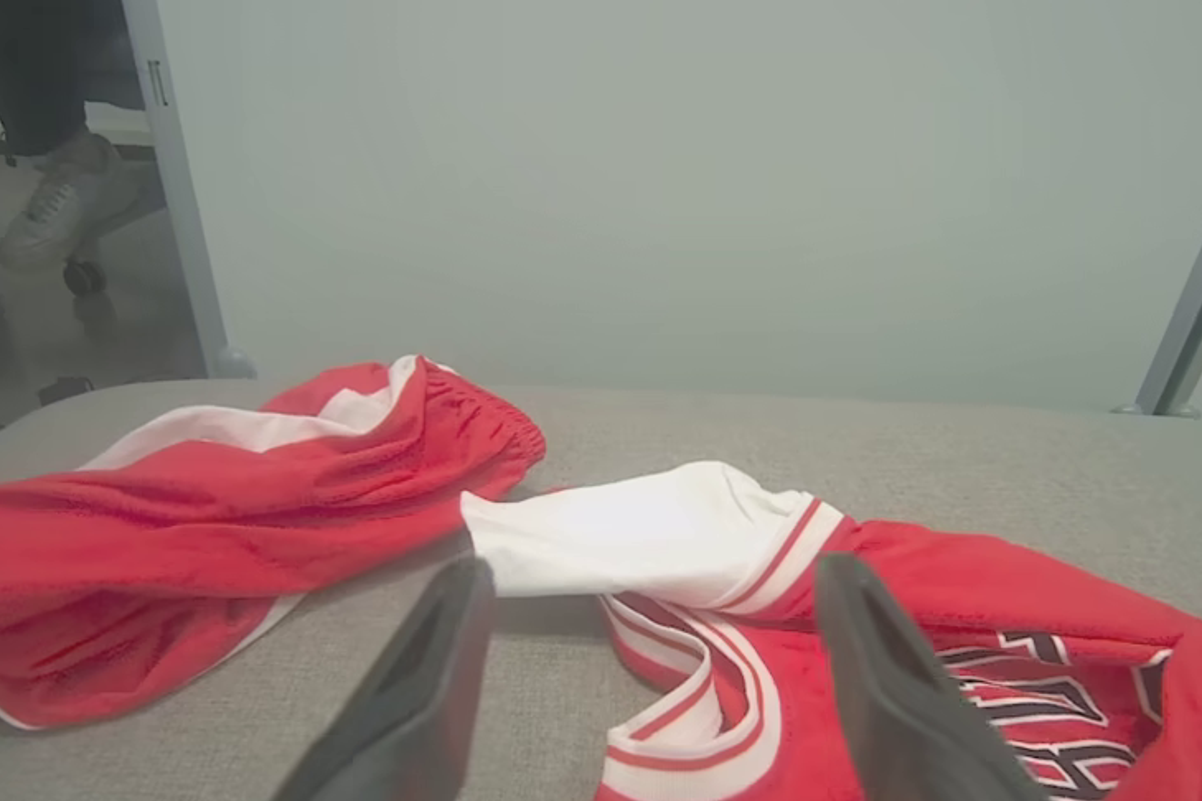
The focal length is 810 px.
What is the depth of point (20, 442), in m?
0.463
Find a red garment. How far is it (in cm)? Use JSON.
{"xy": [65, 589], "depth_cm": 24.5}
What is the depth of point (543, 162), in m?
0.720
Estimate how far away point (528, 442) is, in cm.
36.8
